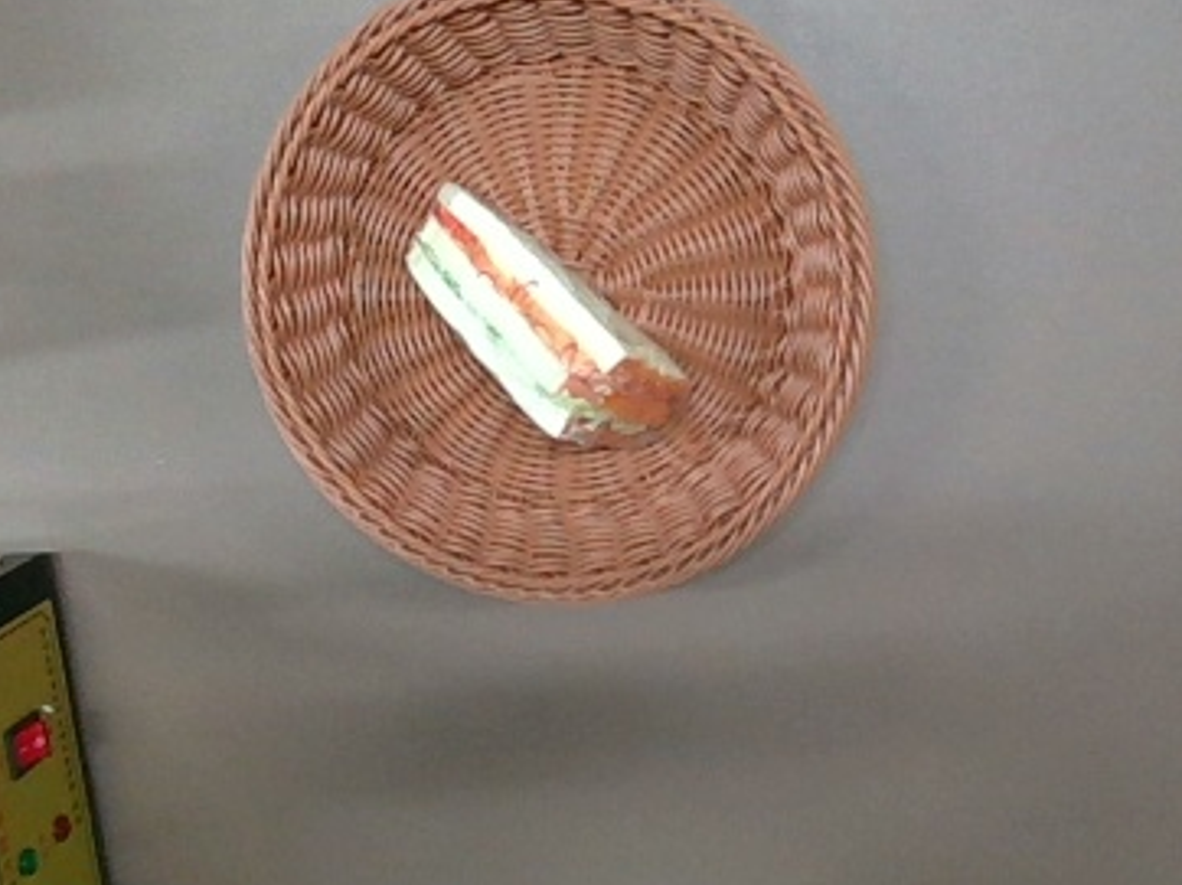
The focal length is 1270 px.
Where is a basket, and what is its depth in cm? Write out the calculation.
Location: (592, 96)
Edges: (246, 280), (870, 280)
Span in pixels = 870 − 246 = 624 px
Physical span ≈ 28.9 cm
Depth = focal length × physical span ÷ span in pixels = 1270 × 28.9 ÷ 624 = 58.8 cm
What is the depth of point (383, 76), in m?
0.578
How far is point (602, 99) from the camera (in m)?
0.604
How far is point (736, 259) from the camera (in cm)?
62.2
